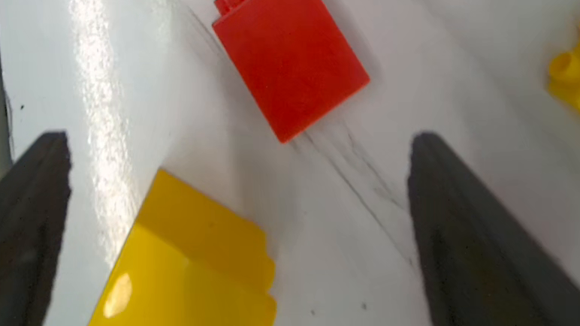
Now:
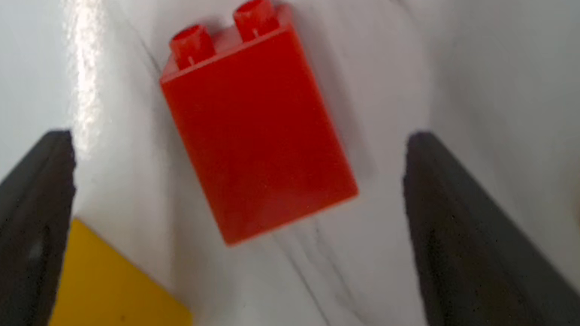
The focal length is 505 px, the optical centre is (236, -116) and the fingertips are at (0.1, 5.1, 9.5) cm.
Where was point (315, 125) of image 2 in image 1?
[329, 35]
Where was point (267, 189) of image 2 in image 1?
[303, 93]
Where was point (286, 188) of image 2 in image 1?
[317, 89]
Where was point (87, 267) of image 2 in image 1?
[172, 204]
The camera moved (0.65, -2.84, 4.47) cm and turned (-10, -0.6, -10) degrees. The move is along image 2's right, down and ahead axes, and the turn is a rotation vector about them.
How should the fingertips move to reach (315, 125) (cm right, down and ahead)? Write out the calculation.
In image 1: (329, 35)
Lens distortion: small
Without the rotation = (329, 35) rotated by (10, 0.6, 10) degrees = (312, -43)
Parallax in y = -43 - 125 = -168 px
Pixels from centre = -43 - (-116) = 73 px
Depth = (focal length × move down - pixels from centre × move ahead) / parallax = (505 × (-2.84) - 73 × 4.47) / (-168) = (-1434.2 - 326.31) / (-168) = -1760.51 / (-168) = 10.5 cm
Right of the camera ≈ 1.7 cm
Down from the camera ≈ 4.7 cm
From the fingertips = (right, down, depth) - fingertips = (1.7, 4.7, 10.5) - (0.1, 5.1, 9.5) = (1.6, -0.4, 1.0) cm
Is that point where the fingertips would close? maybe
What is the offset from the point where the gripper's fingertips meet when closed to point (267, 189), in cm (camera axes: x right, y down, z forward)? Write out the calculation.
In image 1: (303, 93)
Lens distortion: small
Without the rotation = (303, 93) rotated by (10, 0.6, 10) degrees = (277, 5)
Parallax in y = 5 - 189 = -184 px
Pixels from centre = 5 - (-116) = 121 px
Depth = (focal length × move down - pixels from centre × move ahead) / parallax = (505 × (-2.84) - 121 × 4.47) / (-184) = (-1434.2 - 540.87) / (-184) = -1975.07 / (-184) = 10.7 cm
Right of the camera ≈ 0.7 cm
Down from the camera ≈ 6.0 cm
From the fingertips = (right, down, depth) - fingertips = (0.7, 6.0, 10.7) - (0.1, 5.1, 9.5) = (0.6, 0.9, 1.2) cm
Is that point where the fingertips would close? maybe
